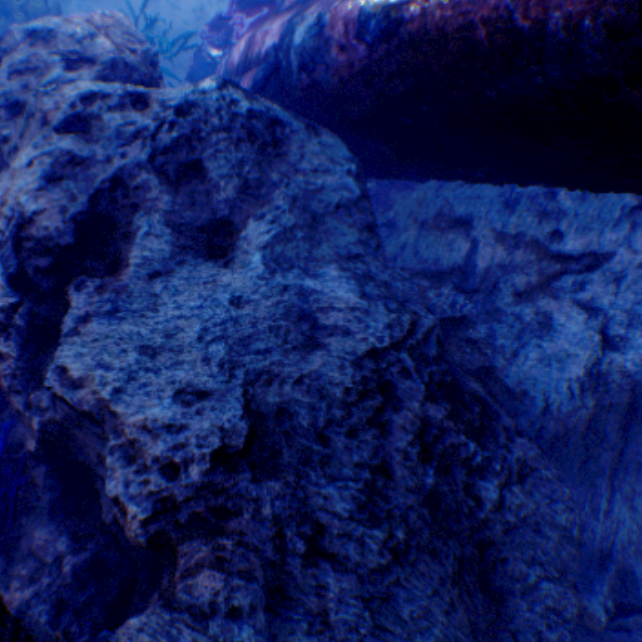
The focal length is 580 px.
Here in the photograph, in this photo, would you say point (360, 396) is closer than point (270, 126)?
Yes

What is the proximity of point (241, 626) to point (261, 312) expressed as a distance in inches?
48.6

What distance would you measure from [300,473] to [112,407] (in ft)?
2.57

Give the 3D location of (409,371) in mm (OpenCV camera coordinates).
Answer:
(364, 221, 2647)

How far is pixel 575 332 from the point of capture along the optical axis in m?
3.41

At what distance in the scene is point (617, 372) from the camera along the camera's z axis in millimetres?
3402

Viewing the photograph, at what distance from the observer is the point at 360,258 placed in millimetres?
2996

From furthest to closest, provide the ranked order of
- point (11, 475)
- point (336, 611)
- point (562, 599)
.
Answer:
1. point (11, 475)
2. point (562, 599)
3. point (336, 611)

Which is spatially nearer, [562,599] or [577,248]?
[562,599]

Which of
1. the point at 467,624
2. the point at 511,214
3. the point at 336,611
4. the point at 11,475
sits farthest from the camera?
the point at 511,214

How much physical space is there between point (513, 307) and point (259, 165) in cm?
166

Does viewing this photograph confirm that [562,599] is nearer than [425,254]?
Yes

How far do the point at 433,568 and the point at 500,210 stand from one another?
2.28 meters

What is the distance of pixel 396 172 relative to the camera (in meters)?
4.01

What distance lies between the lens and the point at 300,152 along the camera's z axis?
3250 mm

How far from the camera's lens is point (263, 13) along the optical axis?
6200 millimetres

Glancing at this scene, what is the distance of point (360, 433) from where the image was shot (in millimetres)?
2466

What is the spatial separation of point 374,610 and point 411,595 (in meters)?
0.18

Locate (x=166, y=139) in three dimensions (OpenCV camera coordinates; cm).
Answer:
(-80, -93, 292)

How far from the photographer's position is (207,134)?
300 centimetres

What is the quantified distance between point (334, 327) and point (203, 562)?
3.72 ft

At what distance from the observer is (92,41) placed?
4237mm

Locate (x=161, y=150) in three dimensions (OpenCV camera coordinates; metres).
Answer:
(-0.83, -0.87, 2.90)
